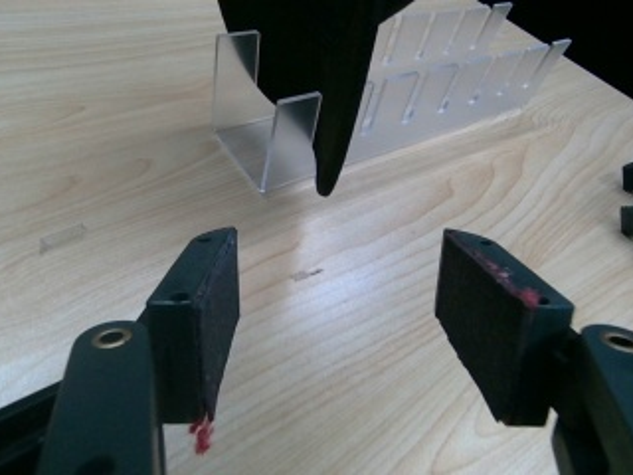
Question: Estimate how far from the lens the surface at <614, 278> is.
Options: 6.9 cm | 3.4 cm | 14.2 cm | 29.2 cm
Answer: 29.2 cm

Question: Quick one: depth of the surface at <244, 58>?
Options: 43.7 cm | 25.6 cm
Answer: 25.6 cm

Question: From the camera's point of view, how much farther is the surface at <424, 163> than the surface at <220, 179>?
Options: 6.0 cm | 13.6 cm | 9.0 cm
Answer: 6.0 cm

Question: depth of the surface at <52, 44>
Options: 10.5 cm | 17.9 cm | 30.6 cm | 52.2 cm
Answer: 30.6 cm

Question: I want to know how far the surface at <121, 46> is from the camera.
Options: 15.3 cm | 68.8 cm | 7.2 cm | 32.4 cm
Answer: 32.4 cm

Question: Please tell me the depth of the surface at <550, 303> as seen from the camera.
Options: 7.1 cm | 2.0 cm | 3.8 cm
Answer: 7.1 cm

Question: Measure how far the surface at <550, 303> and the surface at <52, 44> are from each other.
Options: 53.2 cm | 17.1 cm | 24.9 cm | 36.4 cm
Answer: 36.4 cm

